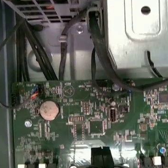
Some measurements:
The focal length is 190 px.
Question: Across, is the round coin battery seen at [48, 110] bigger than 3 centimeters?
Answer: no

Question: Camera distance of the round coin battery seen at [48, 110], in centimeters? Number only.
Answer: 19.1

Question: Find the distance between the grey metal drive cage seen at [145, 20] and the camera. Use centimeters. Number only.
Answer: 11.6

